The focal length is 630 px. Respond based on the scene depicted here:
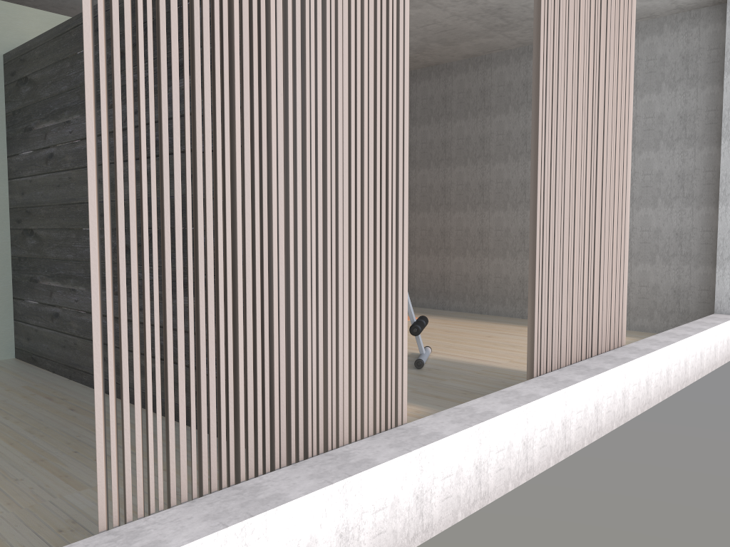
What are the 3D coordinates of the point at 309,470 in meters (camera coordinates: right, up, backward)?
(-0.15, -0.55, -1.77)

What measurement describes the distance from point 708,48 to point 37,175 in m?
5.25

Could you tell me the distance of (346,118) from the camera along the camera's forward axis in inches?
76.4

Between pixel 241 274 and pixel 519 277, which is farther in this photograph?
pixel 519 277

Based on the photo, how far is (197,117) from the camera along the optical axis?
1564 mm

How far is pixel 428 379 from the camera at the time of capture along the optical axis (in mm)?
3934

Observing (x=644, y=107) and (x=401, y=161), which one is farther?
(x=644, y=107)

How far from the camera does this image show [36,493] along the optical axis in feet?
7.36

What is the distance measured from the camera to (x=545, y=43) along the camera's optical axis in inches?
112

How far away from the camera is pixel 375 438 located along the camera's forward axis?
2.04 m

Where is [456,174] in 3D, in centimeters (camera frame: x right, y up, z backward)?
(102, 110, -701)

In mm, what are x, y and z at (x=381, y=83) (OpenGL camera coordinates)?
(52, 621, -2068)

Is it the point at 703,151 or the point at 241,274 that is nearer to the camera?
the point at 241,274

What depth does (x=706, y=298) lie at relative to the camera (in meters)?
5.35

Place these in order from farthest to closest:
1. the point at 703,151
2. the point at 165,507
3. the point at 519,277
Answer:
the point at 519,277 → the point at 703,151 → the point at 165,507

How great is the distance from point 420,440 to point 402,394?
234mm

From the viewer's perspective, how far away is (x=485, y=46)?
6380 millimetres

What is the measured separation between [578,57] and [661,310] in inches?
129

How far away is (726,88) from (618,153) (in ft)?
6.90

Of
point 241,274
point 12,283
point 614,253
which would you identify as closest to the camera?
point 241,274

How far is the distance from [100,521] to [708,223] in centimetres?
531

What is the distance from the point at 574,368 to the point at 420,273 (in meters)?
4.40

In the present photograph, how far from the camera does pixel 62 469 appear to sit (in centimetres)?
247
